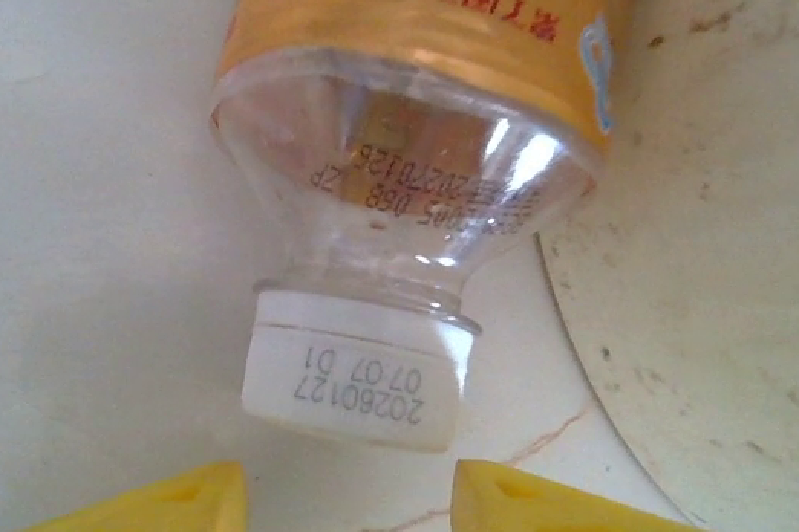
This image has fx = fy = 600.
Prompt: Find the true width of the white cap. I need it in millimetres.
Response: 17 mm

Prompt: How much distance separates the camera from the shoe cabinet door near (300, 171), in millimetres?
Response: not in the image

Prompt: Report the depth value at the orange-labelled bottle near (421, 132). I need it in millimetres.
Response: 70 mm

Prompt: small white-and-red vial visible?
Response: nope

